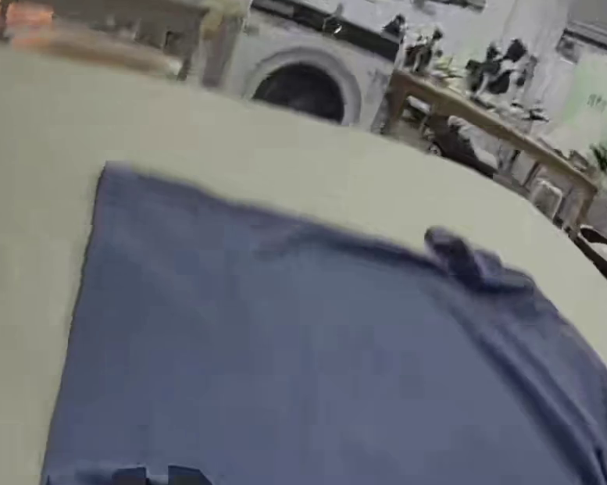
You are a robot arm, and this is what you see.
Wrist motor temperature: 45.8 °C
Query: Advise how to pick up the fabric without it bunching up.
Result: Pinch it gently at two corners and lift slowly so it stays spread out.
Query: Which is closer to the camera if you compare point (x=430, y=98) and point (x=479, y=182)?
Result: Point (x=479, y=182).
Query: Which is farther away in this picture, the blue cloth at (x=291, y=364) or point (x=474, y=115)?
Result: Point (x=474, y=115).
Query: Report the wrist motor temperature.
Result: 45.8 °C
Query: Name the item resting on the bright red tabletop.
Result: The tabletop is pale cream, not red; a cloth is on it.
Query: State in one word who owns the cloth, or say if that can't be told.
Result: Unknown
